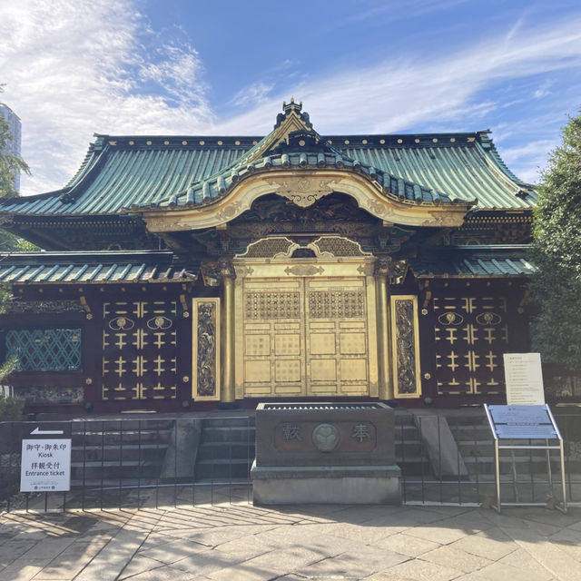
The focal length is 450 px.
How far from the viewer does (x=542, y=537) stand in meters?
5.39

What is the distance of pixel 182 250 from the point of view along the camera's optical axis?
35.2 ft

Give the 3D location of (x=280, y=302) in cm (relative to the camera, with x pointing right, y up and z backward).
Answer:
(-25, -29, -1080)

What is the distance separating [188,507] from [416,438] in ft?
14.5

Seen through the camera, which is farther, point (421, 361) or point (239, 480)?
point (421, 361)

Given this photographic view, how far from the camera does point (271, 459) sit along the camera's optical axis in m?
6.79

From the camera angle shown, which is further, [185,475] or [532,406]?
[185,475]

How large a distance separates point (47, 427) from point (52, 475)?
26.5 inches

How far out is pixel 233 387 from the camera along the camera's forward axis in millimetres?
10578

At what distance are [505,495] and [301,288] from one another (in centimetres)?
584

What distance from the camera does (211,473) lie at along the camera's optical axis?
825cm

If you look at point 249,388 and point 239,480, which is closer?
point 239,480

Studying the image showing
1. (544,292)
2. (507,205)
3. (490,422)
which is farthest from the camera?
(507,205)

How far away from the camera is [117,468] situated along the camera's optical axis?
8250mm

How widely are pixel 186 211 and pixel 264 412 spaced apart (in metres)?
4.75

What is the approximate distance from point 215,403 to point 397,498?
5.24 metres

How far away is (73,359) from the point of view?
10.8 meters

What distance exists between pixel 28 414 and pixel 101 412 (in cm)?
164

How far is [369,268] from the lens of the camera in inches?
423

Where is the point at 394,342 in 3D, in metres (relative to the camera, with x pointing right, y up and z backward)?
(2.48, -1.24, -10.80)

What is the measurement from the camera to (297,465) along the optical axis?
6.77 m

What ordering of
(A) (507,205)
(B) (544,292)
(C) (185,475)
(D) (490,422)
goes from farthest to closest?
(A) (507,205), (B) (544,292), (C) (185,475), (D) (490,422)

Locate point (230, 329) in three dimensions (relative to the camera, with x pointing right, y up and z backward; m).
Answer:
(-1.42, -0.91, -10.67)
